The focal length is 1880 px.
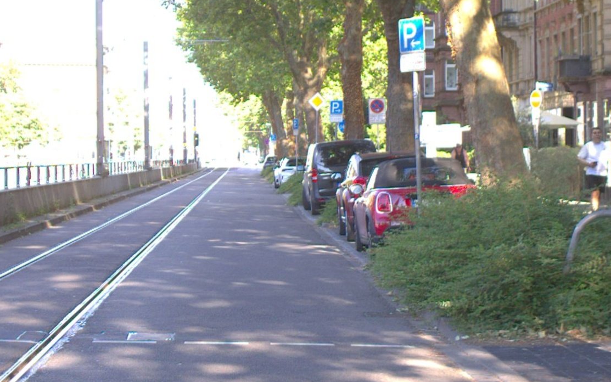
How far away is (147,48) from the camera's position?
62480 mm

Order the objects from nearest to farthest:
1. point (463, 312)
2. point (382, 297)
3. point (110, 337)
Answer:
point (110, 337)
point (463, 312)
point (382, 297)

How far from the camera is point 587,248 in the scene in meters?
15.2

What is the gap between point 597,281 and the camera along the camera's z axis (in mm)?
15278

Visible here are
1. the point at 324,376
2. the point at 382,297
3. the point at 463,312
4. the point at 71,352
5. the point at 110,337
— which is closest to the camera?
the point at 324,376

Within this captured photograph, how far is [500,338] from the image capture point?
14.9 m

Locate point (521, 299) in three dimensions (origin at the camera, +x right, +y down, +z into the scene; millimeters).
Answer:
(1753, 877, 15363)

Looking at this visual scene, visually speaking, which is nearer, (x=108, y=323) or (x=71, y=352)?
(x=71, y=352)

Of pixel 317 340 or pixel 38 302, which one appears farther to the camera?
pixel 38 302

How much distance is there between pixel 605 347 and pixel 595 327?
31.0 inches

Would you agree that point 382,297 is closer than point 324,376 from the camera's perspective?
No

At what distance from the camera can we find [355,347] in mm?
14283

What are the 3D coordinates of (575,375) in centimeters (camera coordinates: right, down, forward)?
(173, 118, 1218)

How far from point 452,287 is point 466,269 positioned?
42 centimetres

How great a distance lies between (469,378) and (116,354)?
9.01ft

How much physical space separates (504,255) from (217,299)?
4.41 metres

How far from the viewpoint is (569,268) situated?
1540cm

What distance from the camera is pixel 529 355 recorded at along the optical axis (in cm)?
1361

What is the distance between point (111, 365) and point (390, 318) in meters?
5.17

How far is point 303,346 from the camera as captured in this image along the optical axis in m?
14.3

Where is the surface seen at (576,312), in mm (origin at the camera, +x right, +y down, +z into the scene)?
(2156, 962, 15090)

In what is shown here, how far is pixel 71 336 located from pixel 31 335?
33 cm

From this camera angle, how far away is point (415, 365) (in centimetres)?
1288
